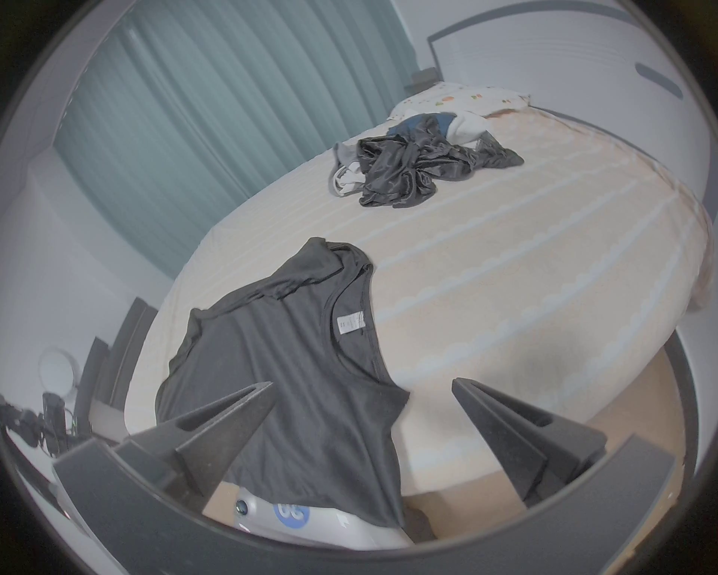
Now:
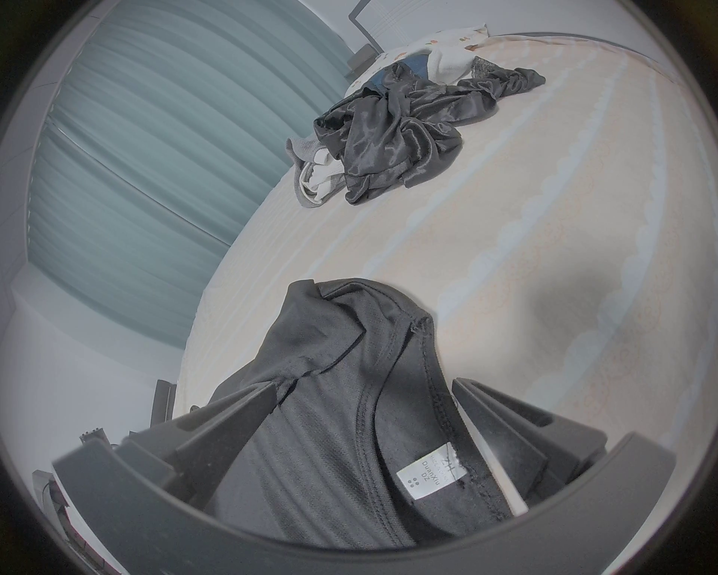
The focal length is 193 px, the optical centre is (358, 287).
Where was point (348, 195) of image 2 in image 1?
[361, 199]
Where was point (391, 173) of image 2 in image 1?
[388, 196]
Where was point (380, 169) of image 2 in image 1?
[382, 192]
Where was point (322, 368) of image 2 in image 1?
[315, 280]
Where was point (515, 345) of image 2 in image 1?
[401, 284]
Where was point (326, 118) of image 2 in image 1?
[366, 143]
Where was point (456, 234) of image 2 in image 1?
[401, 238]
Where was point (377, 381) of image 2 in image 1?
[341, 288]
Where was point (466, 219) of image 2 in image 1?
[409, 233]
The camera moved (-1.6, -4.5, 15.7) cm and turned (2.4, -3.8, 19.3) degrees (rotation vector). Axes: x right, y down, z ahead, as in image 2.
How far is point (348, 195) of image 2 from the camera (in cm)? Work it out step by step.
Match in image 1: (361, 199)
Lens distortion: small
With the camera's turn undone = (361, 199) rotated by (-2.4, 3.8, -19.3) degrees = (346, 210)
Disparity in y = 210 - 195 = 15 px
Pixels from centre = 210 - 287 = -77 px
Depth = (focal length · move down - pixels from centre · move ahead) / disparity = (193 · (-4.5) - (-77) · 15.7) / 15 = (-868.5 - (-1208.9)) / 15 = 340.4 / 15 = 22.7 cm
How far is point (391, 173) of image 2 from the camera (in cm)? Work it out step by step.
Match in image 1: (388, 196)
Lens distortion: too large to triangulate
Depth by eye ≈ 18.7 cm
